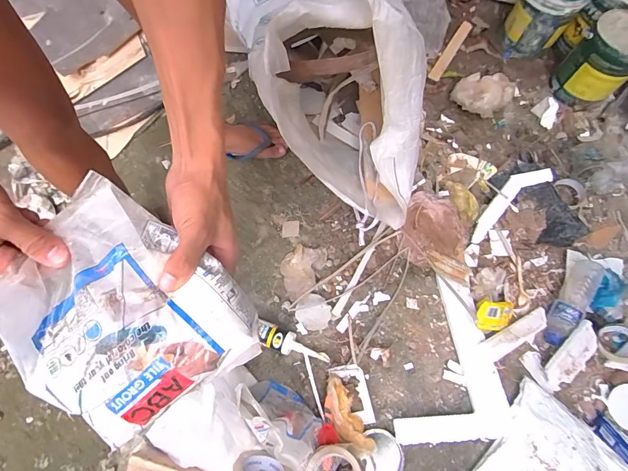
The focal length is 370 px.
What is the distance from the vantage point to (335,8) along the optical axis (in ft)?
1.693

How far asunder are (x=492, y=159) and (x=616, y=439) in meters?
0.721

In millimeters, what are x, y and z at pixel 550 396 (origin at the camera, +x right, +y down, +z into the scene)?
(503, 344, 820)

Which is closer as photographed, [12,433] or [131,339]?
[131,339]

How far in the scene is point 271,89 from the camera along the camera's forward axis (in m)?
0.546

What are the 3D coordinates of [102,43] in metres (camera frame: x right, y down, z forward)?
(-0.701, -0.637, 1.207)

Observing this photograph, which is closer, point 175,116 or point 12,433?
point 175,116

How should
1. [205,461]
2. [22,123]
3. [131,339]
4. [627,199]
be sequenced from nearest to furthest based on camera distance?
1. [131,339]
2. [22,123]
3. [205,461]
4. [627,199]

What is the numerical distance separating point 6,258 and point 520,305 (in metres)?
0.986

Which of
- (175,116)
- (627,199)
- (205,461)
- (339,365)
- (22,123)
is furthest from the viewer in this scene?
(627,199)

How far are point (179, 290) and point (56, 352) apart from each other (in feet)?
0.367

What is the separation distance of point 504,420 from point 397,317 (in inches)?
11.06

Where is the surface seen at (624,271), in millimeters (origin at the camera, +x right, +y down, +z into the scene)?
(794, 92, 994)

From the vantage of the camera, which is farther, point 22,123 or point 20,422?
point 20,422

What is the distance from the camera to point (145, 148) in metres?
1.068

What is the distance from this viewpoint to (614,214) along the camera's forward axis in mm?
1066

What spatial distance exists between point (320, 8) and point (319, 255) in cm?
49.3

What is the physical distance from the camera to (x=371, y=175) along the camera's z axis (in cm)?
80.5

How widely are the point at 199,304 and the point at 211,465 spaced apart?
0.508 meters

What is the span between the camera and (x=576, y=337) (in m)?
0.881

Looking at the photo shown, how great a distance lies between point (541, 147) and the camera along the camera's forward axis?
1.132 m

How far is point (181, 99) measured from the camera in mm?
323

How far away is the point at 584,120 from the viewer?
119.5 cm
